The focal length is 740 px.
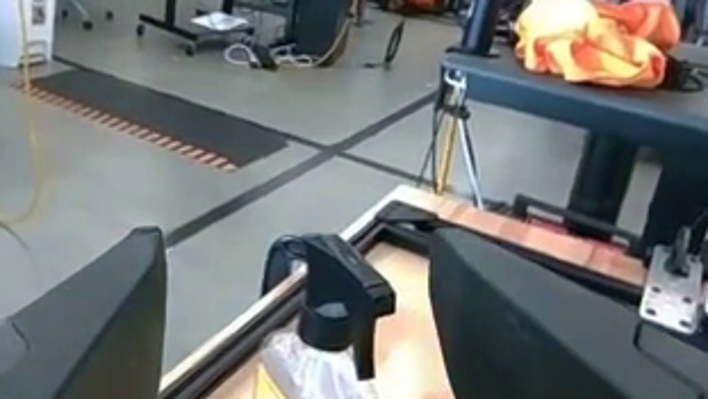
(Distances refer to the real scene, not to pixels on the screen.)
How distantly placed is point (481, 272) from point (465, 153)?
1.329 meters

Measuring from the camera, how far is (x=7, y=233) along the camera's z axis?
2.406m

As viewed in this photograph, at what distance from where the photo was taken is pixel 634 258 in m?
0.962

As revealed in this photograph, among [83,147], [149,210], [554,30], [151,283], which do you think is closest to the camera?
[151,283]

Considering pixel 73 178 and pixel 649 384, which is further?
pixel 73 178

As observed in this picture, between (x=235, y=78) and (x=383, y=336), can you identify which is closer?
(x=383, y=336)

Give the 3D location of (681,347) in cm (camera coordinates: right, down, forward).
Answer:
(3.0, 1.4, 7.7)

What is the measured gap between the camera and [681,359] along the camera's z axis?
0.244ft

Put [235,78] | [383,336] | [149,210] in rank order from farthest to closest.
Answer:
[235,78], [149,210], [383,336]

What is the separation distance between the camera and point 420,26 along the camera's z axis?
20.147 ft

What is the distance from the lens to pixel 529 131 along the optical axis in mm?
4007

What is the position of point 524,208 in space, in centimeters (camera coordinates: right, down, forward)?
(45.5, 1.9, 213.3)

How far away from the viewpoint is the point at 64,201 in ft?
8.776

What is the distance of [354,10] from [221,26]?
1.038 meters

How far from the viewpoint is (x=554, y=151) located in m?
3.808

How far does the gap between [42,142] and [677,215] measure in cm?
269.9

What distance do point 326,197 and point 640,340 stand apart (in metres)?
3.005

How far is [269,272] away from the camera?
31.89 inches

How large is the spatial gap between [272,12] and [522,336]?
5.341 m

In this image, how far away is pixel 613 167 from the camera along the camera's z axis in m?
2.123

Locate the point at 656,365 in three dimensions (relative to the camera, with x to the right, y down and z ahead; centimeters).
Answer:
(2.6, 1.5, 7.2)

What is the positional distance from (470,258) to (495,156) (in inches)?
141.24

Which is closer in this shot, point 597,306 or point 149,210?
point 597,306
